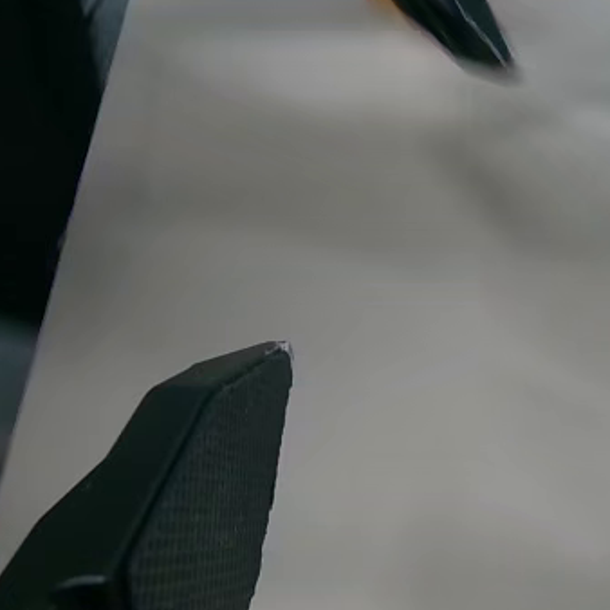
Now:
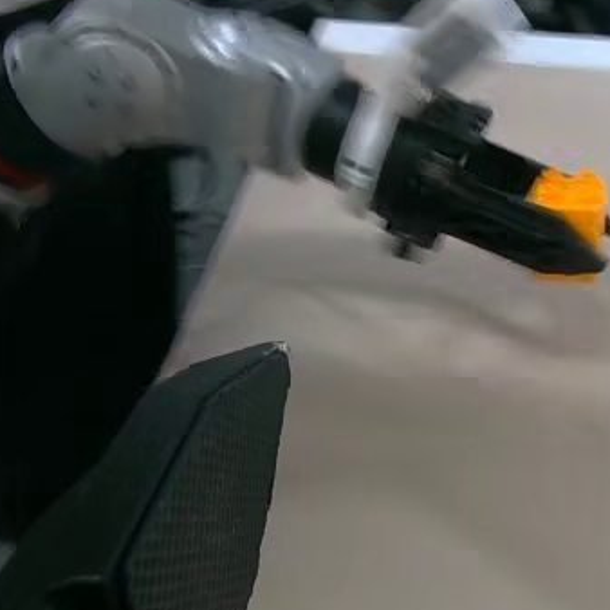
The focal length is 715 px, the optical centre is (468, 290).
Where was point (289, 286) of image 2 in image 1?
[206, 39]
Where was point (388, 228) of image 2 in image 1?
moved
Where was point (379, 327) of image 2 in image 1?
[306, 72]
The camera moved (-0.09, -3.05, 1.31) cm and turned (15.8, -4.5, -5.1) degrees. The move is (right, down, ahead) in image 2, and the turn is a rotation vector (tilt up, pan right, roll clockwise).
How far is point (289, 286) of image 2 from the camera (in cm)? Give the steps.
Same point in image 1: (206, 39)
Lens distortion: small
Without the rotation = (206, 39) rotated by (-15.8, 4.5, 5.1) degrees = (294, 231)
Disparity in y = 231 - 286 = -55 px
Pixels from centre = 231 - 290 = -59 px
Depth = (focal length * move down - pixels from centre * move ahead) / disparity = (715 * (-3.05) - (-59) * 1.31) / (-55) = (-2180.75 - (-77.29)) / (-55) = -2103.46 / (-55) = 38.2 cm
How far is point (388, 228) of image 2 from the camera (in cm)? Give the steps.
Same point in image 1: it moved, so can't triangulate
Estimated depth: about 31.3 cm
